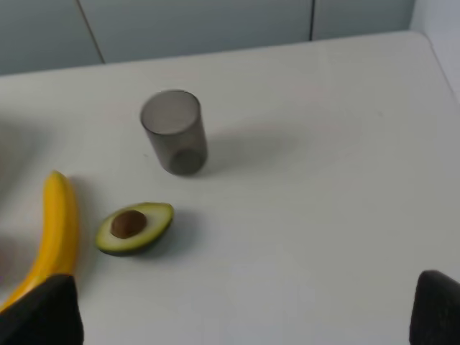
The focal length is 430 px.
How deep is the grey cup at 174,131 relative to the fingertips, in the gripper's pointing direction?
Approx. 15.1 in.
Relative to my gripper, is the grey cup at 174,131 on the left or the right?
Should be left.
